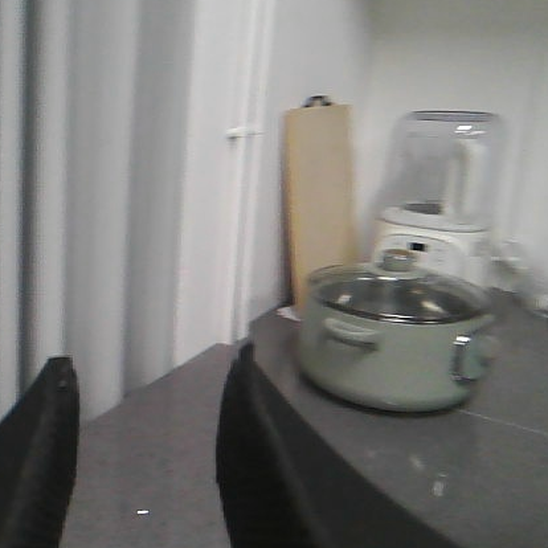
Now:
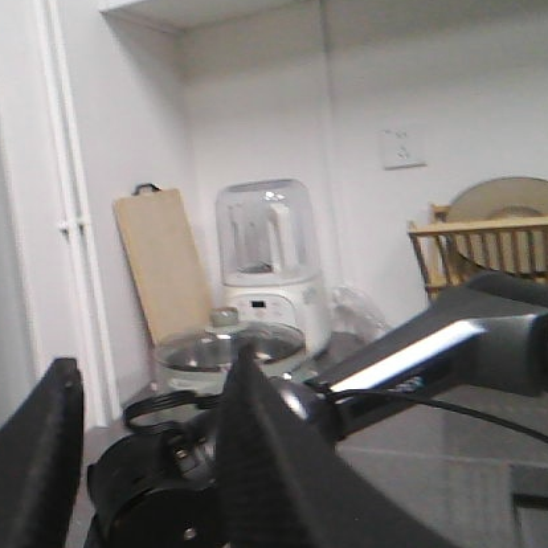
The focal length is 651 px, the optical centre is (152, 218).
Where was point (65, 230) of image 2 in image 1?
[233, 137]
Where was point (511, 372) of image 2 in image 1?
moved
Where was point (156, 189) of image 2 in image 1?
[329, 103]
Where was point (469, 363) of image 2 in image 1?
moved
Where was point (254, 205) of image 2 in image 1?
[441, 138]
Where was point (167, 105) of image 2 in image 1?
[357, 4]
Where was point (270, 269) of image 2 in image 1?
[439, 210]
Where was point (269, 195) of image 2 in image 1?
[462, 128]
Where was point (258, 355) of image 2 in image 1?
[435, 316]
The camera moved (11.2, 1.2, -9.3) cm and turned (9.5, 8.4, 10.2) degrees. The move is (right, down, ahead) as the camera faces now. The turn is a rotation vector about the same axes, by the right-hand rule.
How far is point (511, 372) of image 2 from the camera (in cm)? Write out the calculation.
In image 1: it moved, so can't triangulate
Depth ≈ 35.7 cm
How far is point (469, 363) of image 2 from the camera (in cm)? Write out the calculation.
In image 1: it moved, so can't triangulate
Depth ≈ 36.5 cm
